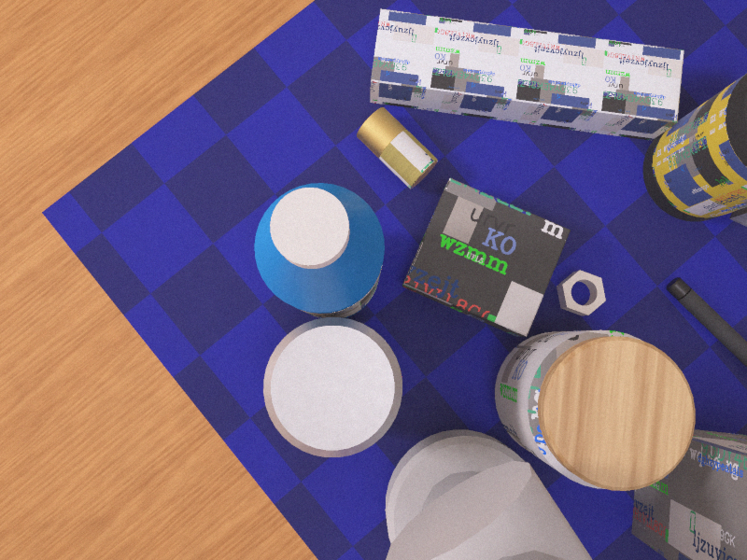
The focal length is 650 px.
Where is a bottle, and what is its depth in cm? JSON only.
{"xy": [317, 244], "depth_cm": 24.9}
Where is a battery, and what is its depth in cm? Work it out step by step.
Location: (396, 147)
Edges: (367, 118), (425, 176)
Size in pixels = √((425 - 367)² + (176 - 118)²) = 82 px
True size ≈ 5.2 cm
Distance = focal length × true size / size in pixels = 650 × 5.2 / 82 = 41.2 cm
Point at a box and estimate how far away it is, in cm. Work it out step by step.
Location: (486, 259)
Edges: (426, 232), (547, 285)
Size in pixels = √((547 - 426)² + (285 - 232)²) = 132 px
True size ≈ 8.2 cm
Distance = focal length × true size / size in pixels = 650 × 8.2 / 132 = 40.4 cm
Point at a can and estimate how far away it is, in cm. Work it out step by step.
Location: (332, 387)
Edges: (332, 317), (332, 456)
Size in pixels = 456 - 317 = 139 px
True size ≈ 6.5 cm
Distance = focal length × true size / size in pixels = 650 × 6.5 / 139 = 30.4 cm
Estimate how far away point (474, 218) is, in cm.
40.9
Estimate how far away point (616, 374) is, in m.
0.319
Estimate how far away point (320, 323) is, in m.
0.311
